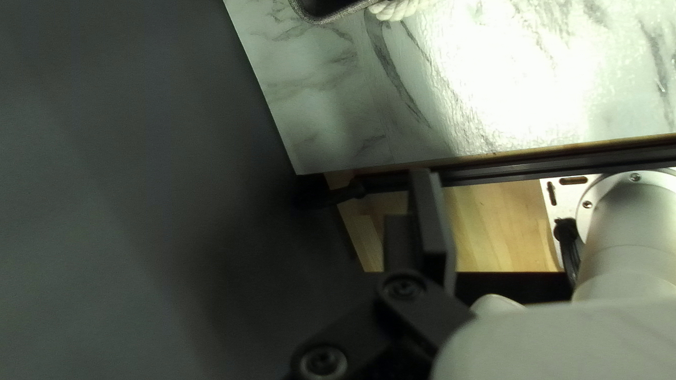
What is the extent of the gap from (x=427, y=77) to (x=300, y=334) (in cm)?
37.3

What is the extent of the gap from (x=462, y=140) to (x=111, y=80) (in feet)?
1.212

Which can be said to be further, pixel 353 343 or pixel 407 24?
pixel 407 24

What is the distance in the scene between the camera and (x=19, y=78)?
1.480ft

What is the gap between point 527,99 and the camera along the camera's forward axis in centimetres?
50.9

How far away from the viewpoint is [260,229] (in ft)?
2.136

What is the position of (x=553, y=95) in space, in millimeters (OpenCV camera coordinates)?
(212, -94, 493)

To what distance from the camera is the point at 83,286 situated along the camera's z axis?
0.473m

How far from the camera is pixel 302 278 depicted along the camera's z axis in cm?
70.3

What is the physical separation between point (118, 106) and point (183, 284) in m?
0.194

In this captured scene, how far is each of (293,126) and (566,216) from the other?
35.4 centimetres

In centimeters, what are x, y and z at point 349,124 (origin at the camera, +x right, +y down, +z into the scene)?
(1.4, -8.2, 63.5)

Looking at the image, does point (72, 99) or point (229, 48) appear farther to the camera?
point (229, 48)

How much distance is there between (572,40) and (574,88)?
4.7cm

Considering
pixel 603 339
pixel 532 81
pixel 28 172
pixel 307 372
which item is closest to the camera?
pixel 603 339

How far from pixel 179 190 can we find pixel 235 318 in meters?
0.164

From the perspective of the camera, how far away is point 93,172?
1.610ft

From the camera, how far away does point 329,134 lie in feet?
2.159

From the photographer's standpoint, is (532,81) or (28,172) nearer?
(28,172)

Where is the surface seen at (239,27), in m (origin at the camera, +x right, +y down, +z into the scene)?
(-0.121, -0.201, 0.641)

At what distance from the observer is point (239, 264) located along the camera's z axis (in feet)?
2.025

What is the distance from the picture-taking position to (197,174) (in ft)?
1.915

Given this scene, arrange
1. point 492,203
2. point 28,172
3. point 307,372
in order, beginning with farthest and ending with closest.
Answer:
point 492,203, point 28,172, point 307,372
